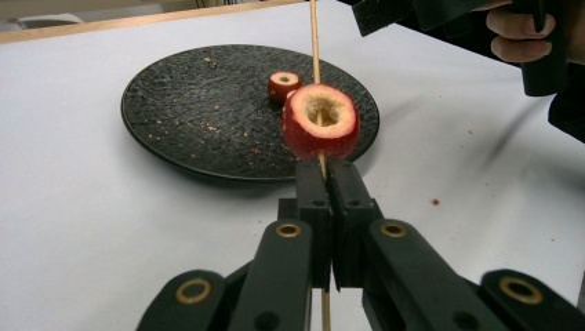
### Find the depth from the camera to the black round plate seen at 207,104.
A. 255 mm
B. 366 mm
A.

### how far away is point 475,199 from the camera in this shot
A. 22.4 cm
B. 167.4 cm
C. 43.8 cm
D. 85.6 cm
A.

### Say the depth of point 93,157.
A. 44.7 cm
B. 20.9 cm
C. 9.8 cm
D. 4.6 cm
B.

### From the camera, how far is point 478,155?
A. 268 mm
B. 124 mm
A.

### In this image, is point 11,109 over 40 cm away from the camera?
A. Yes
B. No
B.

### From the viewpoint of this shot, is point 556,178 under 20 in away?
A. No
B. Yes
B.

